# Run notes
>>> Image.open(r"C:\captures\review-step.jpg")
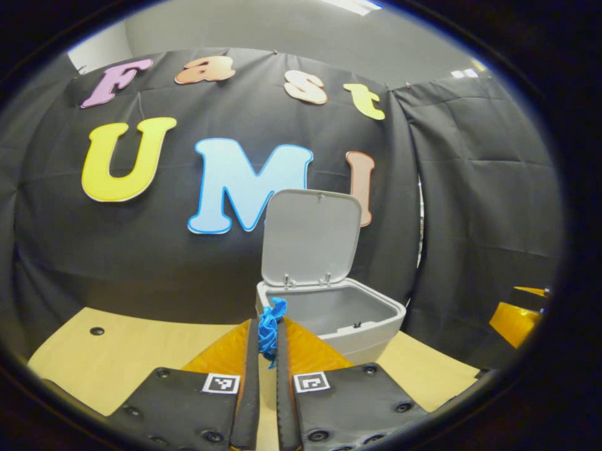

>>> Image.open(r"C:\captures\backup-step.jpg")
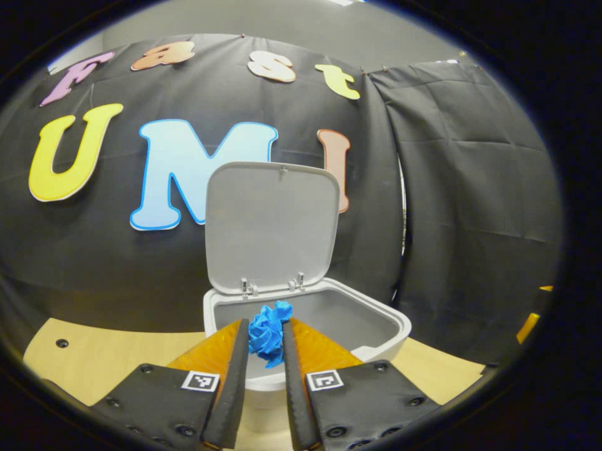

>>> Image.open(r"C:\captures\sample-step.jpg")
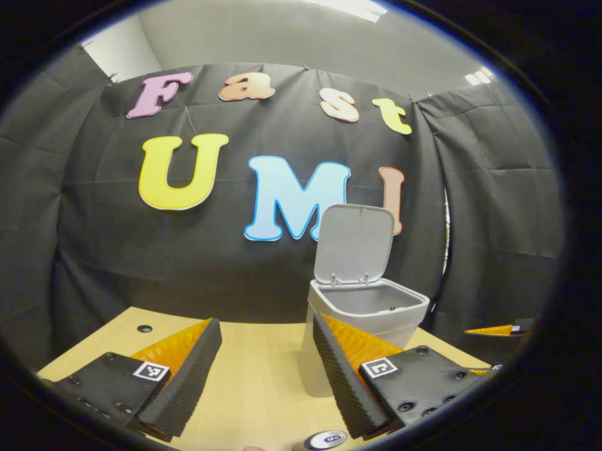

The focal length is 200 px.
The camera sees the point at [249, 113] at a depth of 63.4 cm.
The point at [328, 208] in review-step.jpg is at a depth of 40.7 cm.
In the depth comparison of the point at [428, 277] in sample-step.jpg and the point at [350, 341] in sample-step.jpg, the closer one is the point at [350, 341] in sample-step.jpg.
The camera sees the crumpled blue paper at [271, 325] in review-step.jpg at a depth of 11.9 cm.
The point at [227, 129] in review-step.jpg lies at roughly 52.7 cm from the camera.
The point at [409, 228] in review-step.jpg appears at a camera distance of 85.6 cm.
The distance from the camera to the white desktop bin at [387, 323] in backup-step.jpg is 20.6 cm.
